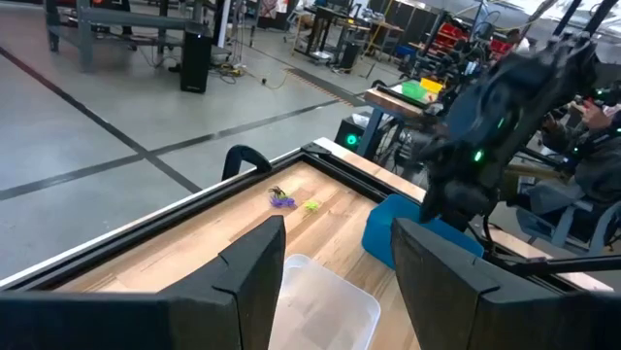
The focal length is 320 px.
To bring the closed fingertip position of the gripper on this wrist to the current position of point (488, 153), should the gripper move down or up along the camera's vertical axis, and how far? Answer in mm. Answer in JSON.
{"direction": "up", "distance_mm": 53}

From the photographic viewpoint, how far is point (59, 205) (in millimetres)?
1501

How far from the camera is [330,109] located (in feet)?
13.006

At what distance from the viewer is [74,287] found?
34.5 cm

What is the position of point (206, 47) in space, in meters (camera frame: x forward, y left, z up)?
(3.035, 1.031, 1.264)

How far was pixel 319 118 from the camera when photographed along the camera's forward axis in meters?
3.598

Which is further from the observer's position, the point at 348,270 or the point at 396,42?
the point at 396,42

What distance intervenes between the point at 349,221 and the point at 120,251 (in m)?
0.382

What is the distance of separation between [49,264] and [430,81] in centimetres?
229.0

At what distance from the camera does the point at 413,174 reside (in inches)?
100.03

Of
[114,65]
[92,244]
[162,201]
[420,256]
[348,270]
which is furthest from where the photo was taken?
[114,65]

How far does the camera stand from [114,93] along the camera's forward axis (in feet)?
8.725

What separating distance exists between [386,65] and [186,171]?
4355 mm

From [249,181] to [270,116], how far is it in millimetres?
2731

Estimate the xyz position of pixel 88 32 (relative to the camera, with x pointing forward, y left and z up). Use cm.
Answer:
(280.2, 201.6, 130.5)

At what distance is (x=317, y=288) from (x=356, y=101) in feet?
14.295

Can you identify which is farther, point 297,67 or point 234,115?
point 297,67

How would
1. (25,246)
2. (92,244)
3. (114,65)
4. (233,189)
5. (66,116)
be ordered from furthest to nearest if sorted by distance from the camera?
(114,65)
(66,116)
(25,246)
(233,189)
(92,244)

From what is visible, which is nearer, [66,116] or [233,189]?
[233,189]

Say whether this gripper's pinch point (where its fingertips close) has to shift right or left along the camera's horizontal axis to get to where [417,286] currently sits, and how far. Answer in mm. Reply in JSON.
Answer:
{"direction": "right", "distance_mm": 18}

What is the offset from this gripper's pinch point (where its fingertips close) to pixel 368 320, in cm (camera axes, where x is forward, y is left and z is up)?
(27.0, -5.7, -15.4)

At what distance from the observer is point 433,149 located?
17.72 inches

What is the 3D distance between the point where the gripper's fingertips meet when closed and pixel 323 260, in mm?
407

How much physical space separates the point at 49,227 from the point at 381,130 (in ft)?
5.994

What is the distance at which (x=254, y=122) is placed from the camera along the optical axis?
9.797ft

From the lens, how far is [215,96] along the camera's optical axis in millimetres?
3255

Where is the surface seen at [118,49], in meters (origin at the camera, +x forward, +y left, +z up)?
(3.573, 2.222, 1.473)
